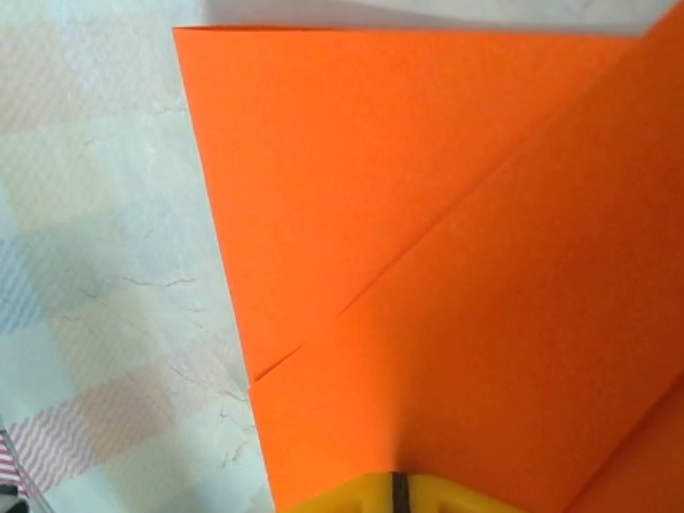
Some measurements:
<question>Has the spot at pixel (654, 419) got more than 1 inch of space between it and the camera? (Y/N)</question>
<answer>Y</answer>
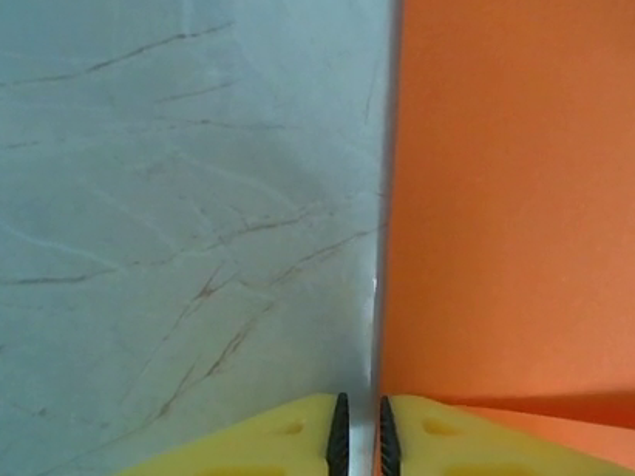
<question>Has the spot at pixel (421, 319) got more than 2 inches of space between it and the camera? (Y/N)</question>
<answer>Y</answer>
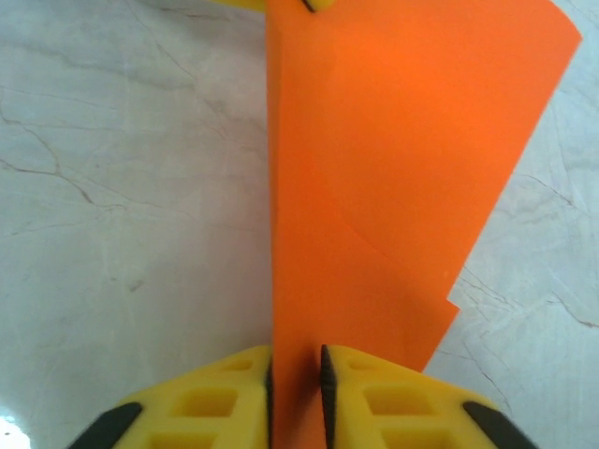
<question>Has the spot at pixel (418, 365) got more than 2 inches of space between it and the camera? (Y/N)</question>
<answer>Y</answer>
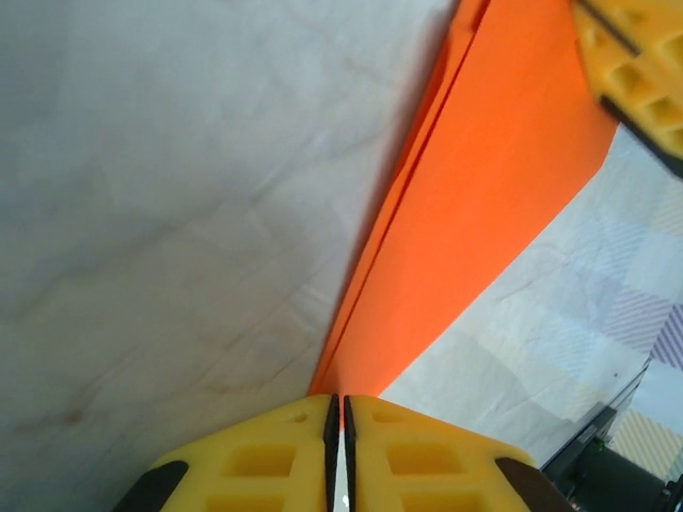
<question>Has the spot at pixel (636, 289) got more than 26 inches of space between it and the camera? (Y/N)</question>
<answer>N</answer>
